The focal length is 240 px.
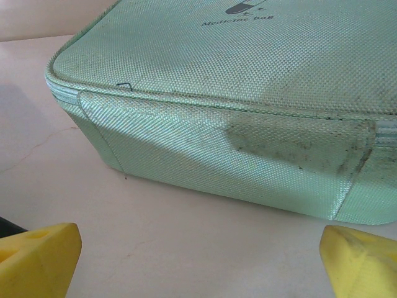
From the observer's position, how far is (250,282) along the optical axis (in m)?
0.14

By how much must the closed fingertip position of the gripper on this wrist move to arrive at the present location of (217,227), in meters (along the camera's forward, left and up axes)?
(0.073, -0.012, -0.020)

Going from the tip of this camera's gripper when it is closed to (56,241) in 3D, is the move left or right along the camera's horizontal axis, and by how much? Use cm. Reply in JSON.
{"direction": "left", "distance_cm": 4.8}

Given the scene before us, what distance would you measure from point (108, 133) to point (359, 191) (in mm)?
152

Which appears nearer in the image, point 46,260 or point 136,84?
point 46,260

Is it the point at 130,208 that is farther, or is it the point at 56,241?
the point at 130,208

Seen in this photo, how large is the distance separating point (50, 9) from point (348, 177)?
55.0 cm

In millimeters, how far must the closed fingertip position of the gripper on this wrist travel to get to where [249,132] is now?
54

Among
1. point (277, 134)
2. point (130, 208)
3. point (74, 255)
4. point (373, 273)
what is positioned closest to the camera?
point (373, 273)

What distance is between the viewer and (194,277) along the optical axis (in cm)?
15.0

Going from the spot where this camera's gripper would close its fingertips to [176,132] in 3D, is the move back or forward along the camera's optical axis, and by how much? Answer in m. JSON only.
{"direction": "forward", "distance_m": 0.043}

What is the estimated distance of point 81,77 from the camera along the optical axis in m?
0.15

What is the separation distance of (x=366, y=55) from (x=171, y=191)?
0.488 feet

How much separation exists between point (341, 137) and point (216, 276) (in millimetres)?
106

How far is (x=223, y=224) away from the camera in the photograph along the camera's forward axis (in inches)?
6.60

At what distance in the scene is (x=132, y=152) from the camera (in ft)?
0.57

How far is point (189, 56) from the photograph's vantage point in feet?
0.47

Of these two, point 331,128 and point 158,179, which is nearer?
point 331,128

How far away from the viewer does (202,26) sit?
16.8 cm

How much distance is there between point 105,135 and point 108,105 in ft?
0.11

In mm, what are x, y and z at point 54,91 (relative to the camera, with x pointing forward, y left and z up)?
(158, 93, 37)

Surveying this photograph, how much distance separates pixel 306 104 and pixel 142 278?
140 mm

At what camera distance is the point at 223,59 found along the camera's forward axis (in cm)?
13.6

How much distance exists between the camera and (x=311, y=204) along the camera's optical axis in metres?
0.14

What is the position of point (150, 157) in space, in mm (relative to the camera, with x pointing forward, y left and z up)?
(169, 33, -5)

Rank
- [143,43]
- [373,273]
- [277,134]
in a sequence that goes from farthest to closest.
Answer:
[143,43], [277,134], [373,273]

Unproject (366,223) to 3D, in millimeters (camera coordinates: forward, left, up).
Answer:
(146, -102, -45)
